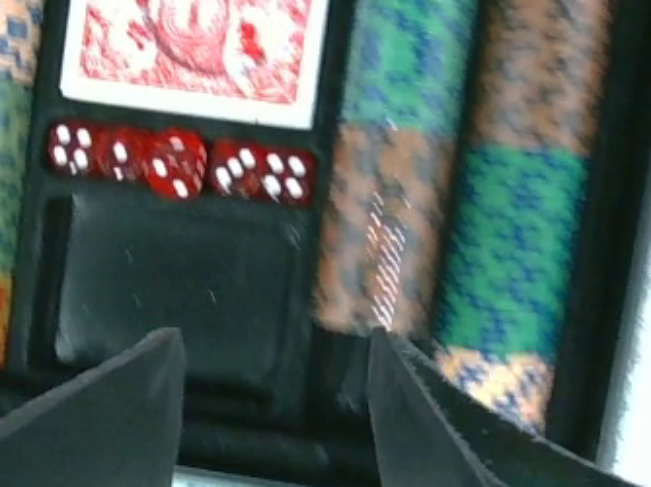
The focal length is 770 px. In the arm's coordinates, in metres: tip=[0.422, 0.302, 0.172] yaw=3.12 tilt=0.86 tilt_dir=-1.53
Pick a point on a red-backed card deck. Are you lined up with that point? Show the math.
Red-backed card deck: at (195, 22)
Where the gripper would land, going straight down: (299, 300)
Error right in the picture: about -0.035 m
Error up in the picture: about 0.097 m
Picture right, in the arm's axes = (cos(yaw), sin(yaw)) = (cos(3.12), sin(3.12)) = (-1.000, 0.022)
Picture up, in the arm's axes = (-sin(yaw), cos(yaw)) = (-0.022, -1.000)
Move = error right * picture right + error up * picture up = -0.035 * (-1.000, 0.022) + 0.097 * (-0.022, -1.000) = (0.033, -0.098) m
Goal = tip + move = (0.422, 0.302) + (0.033, -0.098) = (0.455, 0.204) m
Length of the move = sqrt(0.033^2 + (-0.098)^2) = 0.103 m
Lined up (within 0.02 m)? 0.103 >= 0.02, so no
